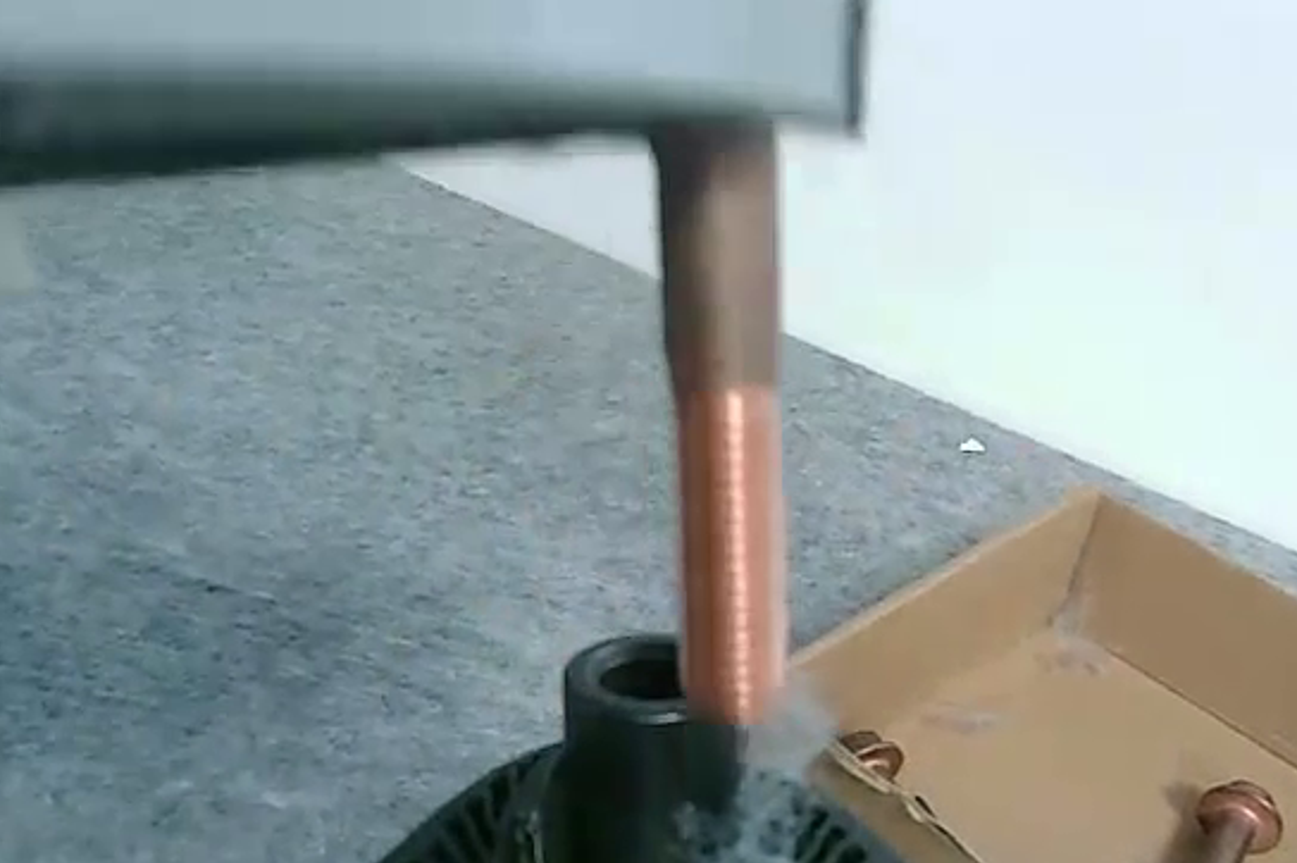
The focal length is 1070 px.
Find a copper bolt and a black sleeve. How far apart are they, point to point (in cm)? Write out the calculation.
Copper bolt: at (725, 427), depth ≈ 9.7 cm
Black sleeve: at (633, 814), depth ≈ 10.7 cm
Difference in the image plane ≈ 3.8 cm
Depth difference = 10.7 − 9.7 = 1.0 cm
Distance = √(difference in the image plane² + depth difference²) = √(3.8² + 1.0²) = 3.9 cm
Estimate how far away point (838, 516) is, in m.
0.401
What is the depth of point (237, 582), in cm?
31.7
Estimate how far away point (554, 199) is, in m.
0.574
